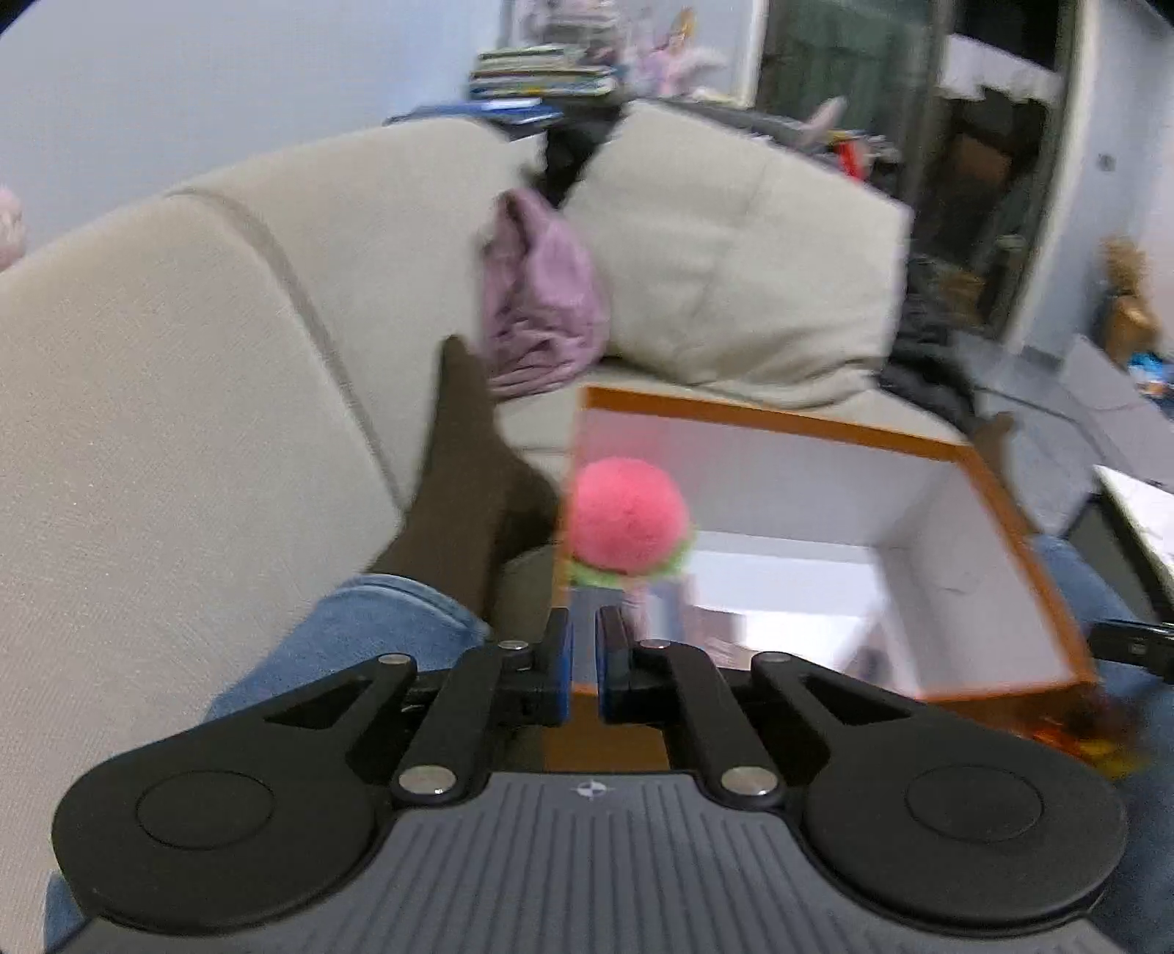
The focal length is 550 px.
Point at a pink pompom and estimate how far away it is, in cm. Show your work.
Position in the image: (629, 514)
Edges: (570, 507), (688, 525)
Span in the image = √((688 − 570)² + (525 − 507)²) = 119 px
Real span ≈ 7.5 cm
Depth = focal length × real span ÷ span in the image = 550 × 7.5 ÷ 119 = 34.7 cm
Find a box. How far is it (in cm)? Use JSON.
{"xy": [874, 555], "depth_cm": 41.8}
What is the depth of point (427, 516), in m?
0.37
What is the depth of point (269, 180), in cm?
31.1
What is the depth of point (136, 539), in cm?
18.8
